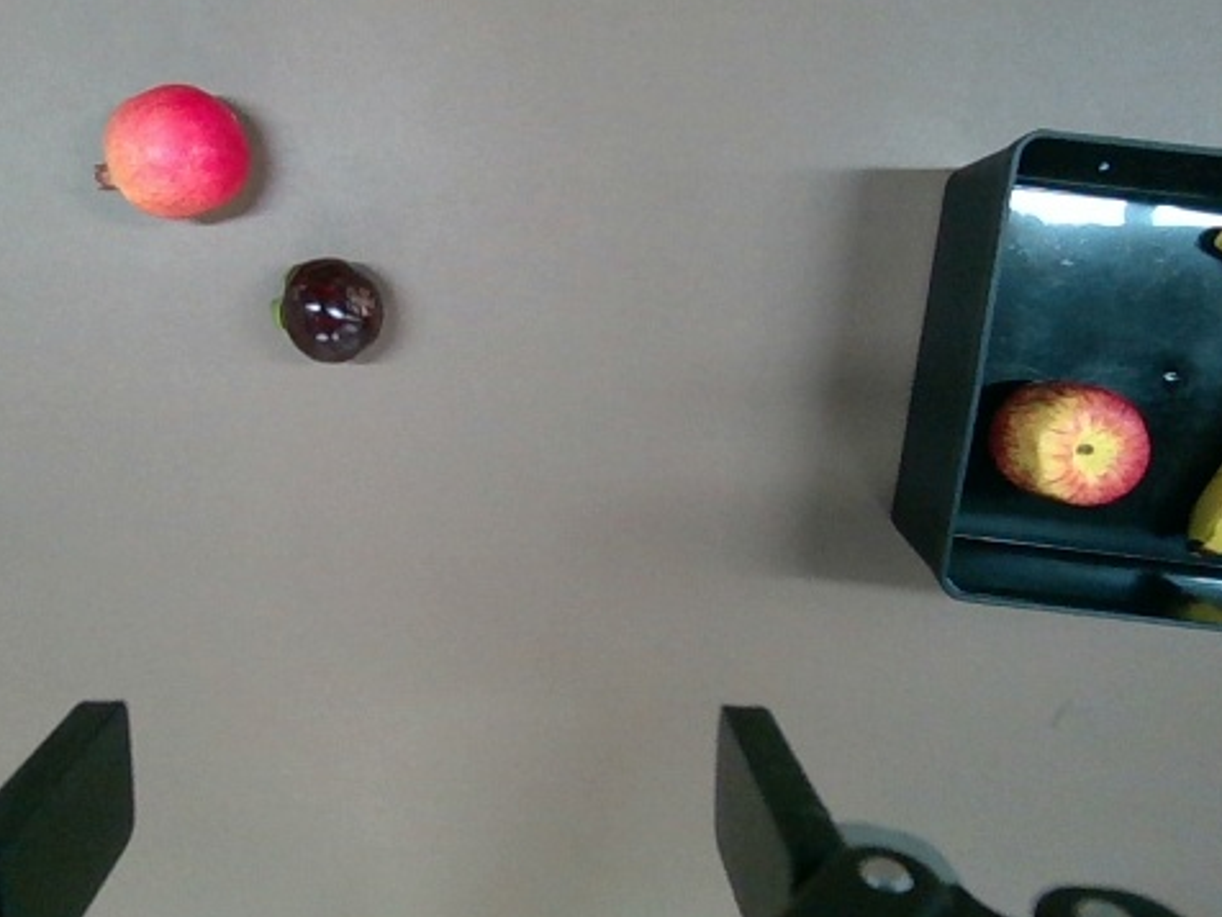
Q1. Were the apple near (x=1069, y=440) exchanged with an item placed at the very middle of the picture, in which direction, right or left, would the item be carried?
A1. Right.

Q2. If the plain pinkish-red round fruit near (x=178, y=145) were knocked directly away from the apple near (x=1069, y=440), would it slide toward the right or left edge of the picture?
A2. Left.

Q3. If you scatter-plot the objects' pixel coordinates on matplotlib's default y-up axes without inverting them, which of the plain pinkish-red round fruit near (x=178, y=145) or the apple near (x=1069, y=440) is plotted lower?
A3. The plain pinkish-red round fruit.

